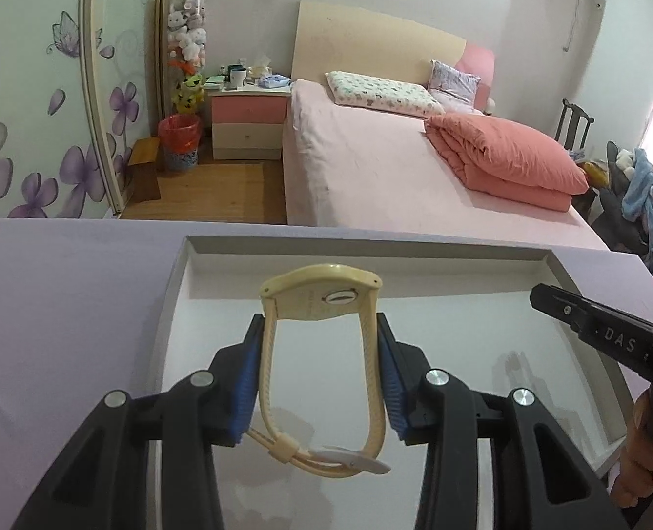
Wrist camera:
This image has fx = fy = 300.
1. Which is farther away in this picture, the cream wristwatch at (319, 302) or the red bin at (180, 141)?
red bin
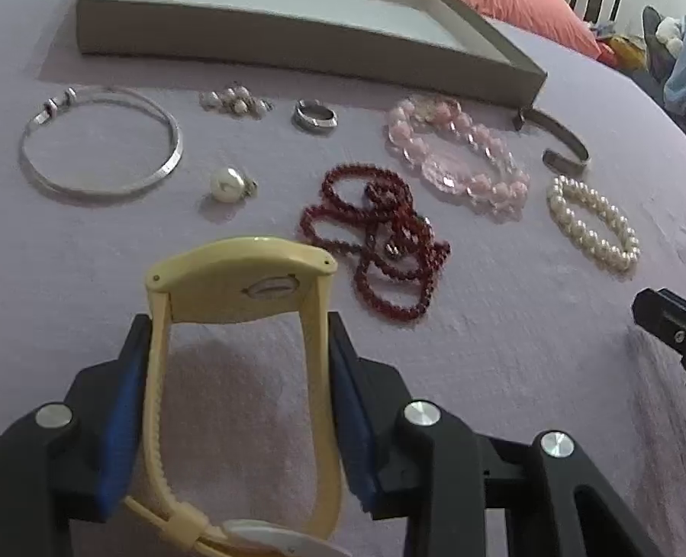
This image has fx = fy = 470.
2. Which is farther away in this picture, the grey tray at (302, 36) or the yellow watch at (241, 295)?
grey tray
